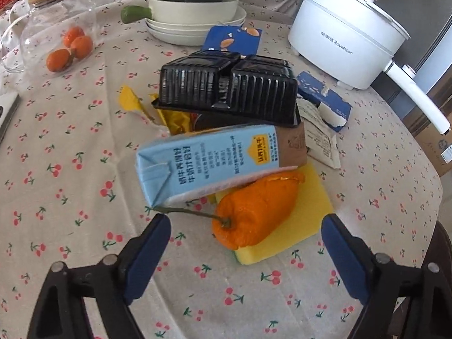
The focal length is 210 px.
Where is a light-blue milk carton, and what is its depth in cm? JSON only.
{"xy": [207, 161], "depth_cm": 11.7}
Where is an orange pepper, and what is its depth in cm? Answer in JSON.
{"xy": [254, 212], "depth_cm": 11.8}
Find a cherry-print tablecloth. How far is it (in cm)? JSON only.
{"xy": [69, 185], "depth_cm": 13.0}
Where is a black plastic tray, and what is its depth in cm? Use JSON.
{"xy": [227, 87], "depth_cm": 12.8}
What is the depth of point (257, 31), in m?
0.23
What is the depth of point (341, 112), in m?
0.25
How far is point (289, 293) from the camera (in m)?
0.14
